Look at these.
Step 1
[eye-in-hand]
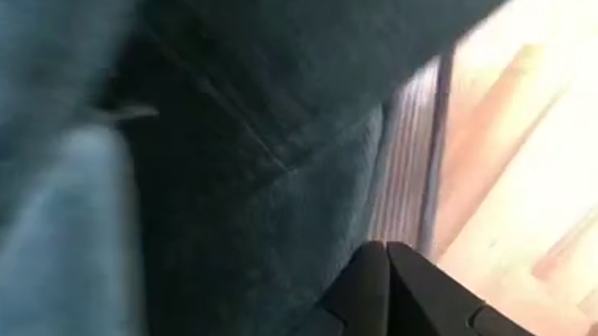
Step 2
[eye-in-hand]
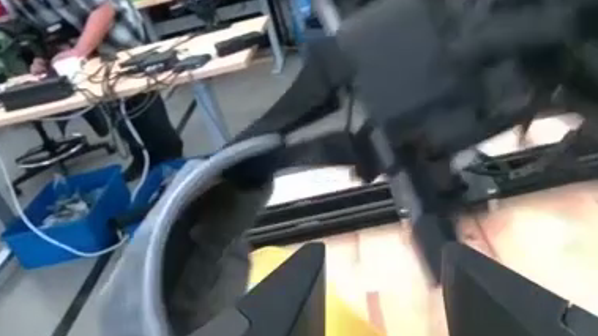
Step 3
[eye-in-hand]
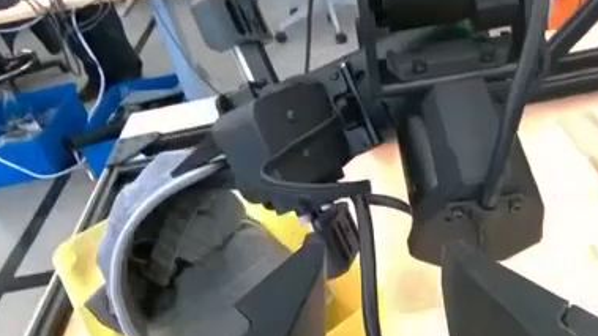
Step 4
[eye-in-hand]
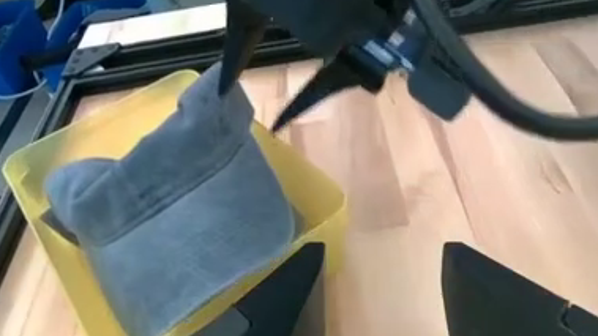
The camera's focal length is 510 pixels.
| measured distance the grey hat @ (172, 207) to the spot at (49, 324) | 15.4 cm |
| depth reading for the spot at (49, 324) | 40.4 cm |
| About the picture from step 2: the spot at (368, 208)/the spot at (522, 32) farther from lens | the spot at (368, 208) |
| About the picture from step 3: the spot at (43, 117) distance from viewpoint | 269.6 cm |
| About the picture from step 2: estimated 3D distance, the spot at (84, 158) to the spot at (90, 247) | 119.5 cm |
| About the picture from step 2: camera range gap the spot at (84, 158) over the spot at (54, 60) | 126.1 cm |
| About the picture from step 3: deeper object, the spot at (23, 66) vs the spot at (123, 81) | the spot at (23, 66) |
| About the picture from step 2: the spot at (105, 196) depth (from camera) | 263.6 cm |
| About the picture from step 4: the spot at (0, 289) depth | 43.7 cm |
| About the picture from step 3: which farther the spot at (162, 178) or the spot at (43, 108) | the spot at (43, 108) |
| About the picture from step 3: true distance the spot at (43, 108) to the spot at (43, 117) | 12.5 cm |
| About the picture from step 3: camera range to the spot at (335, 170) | 26.2 cm |
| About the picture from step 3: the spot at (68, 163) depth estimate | 255.6 cm |
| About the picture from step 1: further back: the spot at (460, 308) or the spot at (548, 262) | the spot at (548, 262) |
